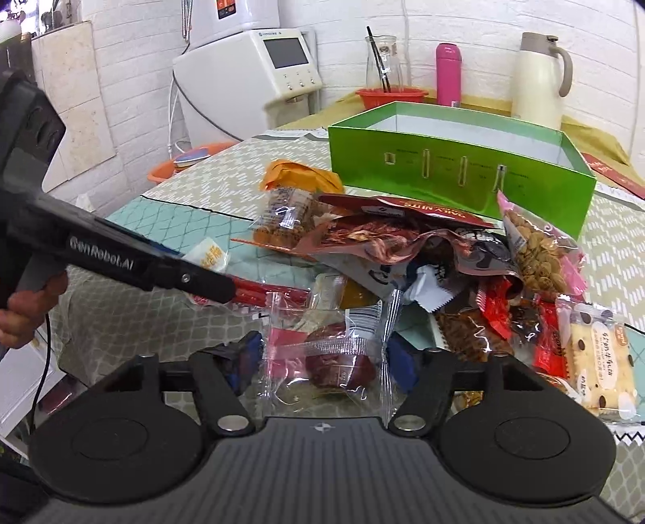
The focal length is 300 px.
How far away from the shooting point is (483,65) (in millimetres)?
571

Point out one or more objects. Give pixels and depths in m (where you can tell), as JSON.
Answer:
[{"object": "green box", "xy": [456, 161], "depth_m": 0.250}, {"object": "chocolate-chip cake packet", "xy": [600, 362]}, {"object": "white appliance", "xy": [278, 61], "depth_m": 0.677}, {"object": "dark red round snack", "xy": [335, 362], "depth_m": 0.126}]

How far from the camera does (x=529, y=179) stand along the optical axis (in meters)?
0.21

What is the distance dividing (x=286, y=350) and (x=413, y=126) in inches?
17.46

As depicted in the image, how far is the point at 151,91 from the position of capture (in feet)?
2.71

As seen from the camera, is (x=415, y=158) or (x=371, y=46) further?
(x=371, y=46)

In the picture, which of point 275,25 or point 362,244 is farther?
point 275,25

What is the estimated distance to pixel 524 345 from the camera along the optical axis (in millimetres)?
133

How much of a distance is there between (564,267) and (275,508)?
0.636 feet

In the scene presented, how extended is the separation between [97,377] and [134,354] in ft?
0.11

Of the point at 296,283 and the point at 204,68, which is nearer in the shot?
the point at 296,283

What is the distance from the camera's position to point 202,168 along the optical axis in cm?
47.1

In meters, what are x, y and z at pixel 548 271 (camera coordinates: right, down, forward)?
(0.140, 0.006, 0.149)

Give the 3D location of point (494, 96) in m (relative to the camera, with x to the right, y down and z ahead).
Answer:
(0.448, -0.434, 0.606)

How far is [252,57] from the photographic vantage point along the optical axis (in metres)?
0.64

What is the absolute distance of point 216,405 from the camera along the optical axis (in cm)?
6.2

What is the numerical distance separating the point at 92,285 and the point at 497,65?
914 millimetres

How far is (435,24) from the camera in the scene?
56.4cm
